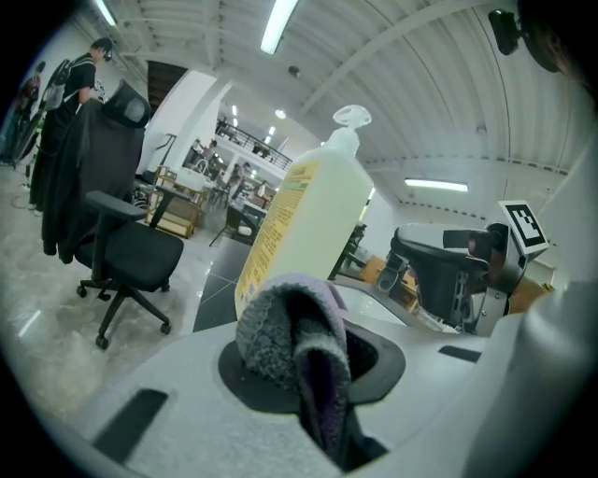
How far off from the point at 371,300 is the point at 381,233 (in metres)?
4.502

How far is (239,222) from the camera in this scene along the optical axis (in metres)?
1.738

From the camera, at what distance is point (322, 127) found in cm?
244.9

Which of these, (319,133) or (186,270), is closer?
(186,270)

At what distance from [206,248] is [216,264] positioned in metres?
1.900

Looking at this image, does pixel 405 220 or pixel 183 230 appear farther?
pixel 405 220

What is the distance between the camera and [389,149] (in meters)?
2.262

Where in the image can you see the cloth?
(290, 345)

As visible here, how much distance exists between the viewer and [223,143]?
17.437 ft

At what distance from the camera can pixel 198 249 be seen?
5.291ft

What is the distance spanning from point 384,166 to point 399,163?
366mm

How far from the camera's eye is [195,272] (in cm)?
124.8

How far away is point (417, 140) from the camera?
1.637 metres

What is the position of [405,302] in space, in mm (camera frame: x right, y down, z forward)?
(2257, 1414, 2649)

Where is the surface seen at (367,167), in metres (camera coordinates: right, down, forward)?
(1.515, -1.745, 3.041)

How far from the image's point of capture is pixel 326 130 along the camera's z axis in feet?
8.197

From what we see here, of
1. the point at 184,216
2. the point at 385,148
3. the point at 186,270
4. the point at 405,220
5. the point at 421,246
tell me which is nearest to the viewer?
the point at 421,246

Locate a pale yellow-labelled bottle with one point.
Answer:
(300, 210)

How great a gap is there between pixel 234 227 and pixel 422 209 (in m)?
4.783
